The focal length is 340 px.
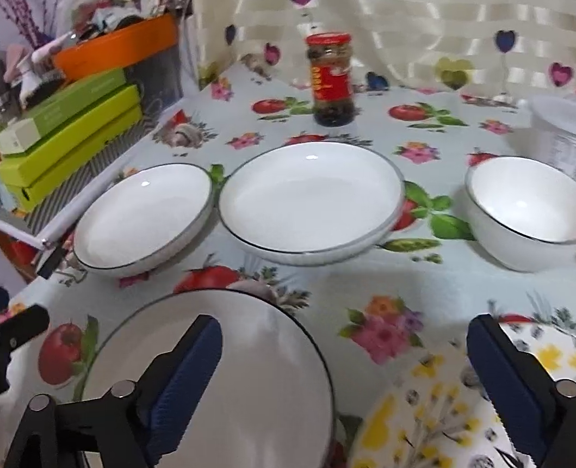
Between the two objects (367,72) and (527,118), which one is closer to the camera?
(527,118)

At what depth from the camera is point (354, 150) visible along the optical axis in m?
0.35

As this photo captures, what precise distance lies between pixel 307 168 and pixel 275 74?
365mm

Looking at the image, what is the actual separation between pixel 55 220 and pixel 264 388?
438 mm

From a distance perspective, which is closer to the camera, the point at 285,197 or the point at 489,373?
the point at 489,373

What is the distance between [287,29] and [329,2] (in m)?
0.10

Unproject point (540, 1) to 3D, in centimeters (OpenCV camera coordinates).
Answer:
(38.7, -38.2, 32.3)

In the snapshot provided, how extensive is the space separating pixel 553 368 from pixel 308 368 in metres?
0.15

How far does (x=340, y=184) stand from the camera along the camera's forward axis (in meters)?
0.36

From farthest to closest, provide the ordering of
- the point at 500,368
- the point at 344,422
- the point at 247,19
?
the point at 247,19
the point at 344,422
the point at 500,368

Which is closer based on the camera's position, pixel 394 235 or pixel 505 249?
pixel 505 249

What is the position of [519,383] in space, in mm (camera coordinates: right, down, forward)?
(55, 38, 61)

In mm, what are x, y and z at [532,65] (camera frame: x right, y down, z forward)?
(410, -297, 409)

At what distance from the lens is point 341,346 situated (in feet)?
0.72

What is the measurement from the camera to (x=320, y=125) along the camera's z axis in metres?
0.48

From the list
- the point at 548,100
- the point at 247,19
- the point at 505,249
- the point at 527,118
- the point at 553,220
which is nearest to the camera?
the point at 505,249

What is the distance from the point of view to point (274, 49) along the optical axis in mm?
582

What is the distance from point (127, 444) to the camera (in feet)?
0.19

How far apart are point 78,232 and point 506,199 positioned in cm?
44.6

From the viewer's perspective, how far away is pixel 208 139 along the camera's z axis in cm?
50.9

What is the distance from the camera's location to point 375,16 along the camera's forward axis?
461 millimetres

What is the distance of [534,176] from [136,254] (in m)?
0.40

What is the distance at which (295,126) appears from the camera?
494 millimetres
